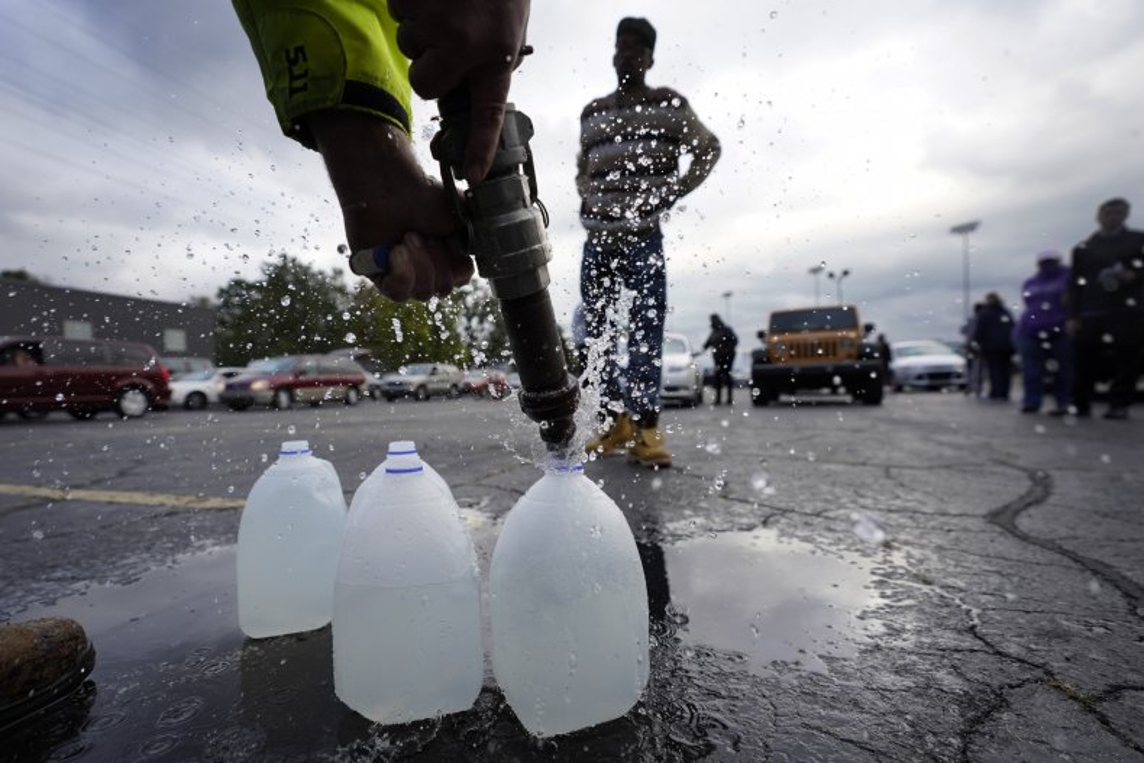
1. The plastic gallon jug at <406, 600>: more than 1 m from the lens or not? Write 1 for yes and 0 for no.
0
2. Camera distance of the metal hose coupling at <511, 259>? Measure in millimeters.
The depth is 716 mm.
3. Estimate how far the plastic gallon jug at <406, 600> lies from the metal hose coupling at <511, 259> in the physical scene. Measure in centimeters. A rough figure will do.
Around 33 cm, point to point.
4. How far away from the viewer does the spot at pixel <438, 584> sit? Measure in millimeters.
697 mm, roughly.
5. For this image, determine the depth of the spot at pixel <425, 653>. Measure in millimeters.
The spot at pixel <425, 653> sits about 691 mm away.
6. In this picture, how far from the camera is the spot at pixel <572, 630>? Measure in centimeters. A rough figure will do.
Its depth is about 67 cm.
